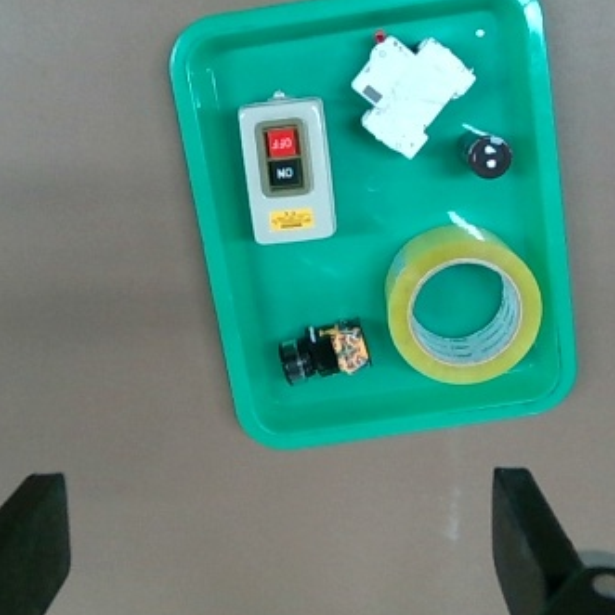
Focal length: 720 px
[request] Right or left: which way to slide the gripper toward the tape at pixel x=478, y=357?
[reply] Easy: right.
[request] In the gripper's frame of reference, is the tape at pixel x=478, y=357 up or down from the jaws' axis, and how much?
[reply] The TCP, moving up or down in the gripper's own frame to center on the tape at pixel x=478, y=357, needs to go 7.6 cm down.
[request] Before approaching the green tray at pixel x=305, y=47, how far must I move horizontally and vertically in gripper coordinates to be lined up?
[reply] You'd move 0.7 cm to the left and 15.0 cm up.
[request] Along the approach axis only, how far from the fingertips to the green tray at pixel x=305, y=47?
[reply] Roughly 37.3 cm ahead of the tips.
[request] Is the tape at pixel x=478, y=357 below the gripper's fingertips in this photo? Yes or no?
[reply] No.
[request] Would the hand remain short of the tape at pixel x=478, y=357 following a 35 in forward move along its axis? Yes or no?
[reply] no
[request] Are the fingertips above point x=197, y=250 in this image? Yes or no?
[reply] No.
